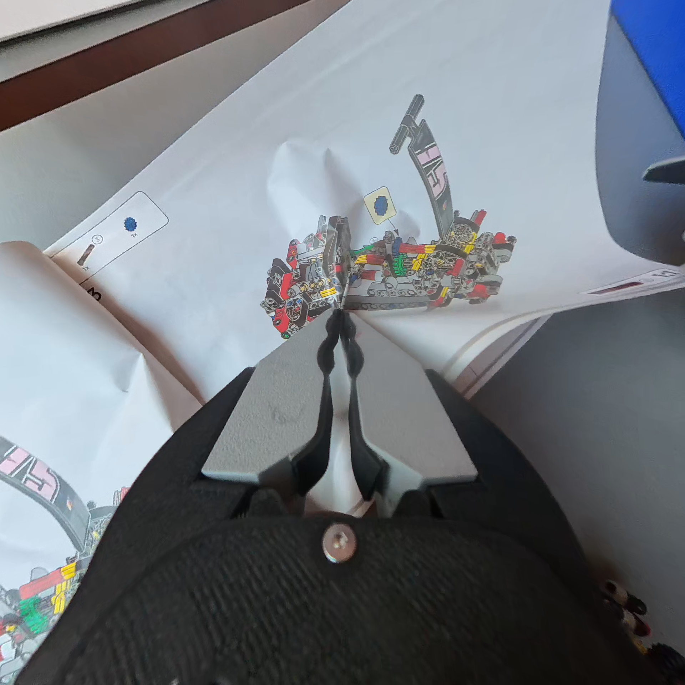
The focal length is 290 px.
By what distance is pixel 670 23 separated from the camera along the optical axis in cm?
18.8

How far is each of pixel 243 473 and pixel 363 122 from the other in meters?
0.184

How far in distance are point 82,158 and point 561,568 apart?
22.3 centimetres

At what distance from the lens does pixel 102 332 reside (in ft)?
0.383

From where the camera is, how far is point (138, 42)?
0.146m

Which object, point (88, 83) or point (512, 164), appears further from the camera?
point (512, 164)

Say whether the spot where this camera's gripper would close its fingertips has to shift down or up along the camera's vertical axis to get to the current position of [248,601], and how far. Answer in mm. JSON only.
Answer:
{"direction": "down", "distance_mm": 54}

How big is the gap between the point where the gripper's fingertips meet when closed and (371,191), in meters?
0.069

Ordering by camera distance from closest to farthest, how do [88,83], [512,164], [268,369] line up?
[268,369] < [88,83] < [512,164]

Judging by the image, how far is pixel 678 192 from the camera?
0.208 meters

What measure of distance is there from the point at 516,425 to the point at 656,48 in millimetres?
279

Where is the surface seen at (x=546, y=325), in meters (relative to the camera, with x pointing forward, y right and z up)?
(0.180, 0.128, 0.010)

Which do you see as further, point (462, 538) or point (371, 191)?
point (371, 191)

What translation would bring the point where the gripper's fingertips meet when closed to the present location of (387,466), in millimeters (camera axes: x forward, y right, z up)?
(-85, 11, -44)

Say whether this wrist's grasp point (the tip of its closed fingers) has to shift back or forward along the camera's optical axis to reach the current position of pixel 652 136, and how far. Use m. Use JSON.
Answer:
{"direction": "forward", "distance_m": 0.055}

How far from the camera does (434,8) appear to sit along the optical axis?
7.03 inches

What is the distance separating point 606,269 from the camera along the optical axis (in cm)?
18.2

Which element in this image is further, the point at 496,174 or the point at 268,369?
the point at 496,174

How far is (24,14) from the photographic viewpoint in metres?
0.133

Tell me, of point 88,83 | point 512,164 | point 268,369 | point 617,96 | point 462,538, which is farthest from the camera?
point 617,96

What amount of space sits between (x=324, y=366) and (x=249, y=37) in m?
0.187

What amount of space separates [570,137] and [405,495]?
0.254 m

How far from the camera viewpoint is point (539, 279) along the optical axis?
173mm

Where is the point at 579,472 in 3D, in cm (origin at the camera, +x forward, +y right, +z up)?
(17.9, 14.8, -8.1)

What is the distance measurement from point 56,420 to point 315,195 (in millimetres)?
149

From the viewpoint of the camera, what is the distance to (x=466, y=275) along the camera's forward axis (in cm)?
16.5

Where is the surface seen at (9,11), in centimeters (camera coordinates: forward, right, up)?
(13.2, -15.2, 15.1)
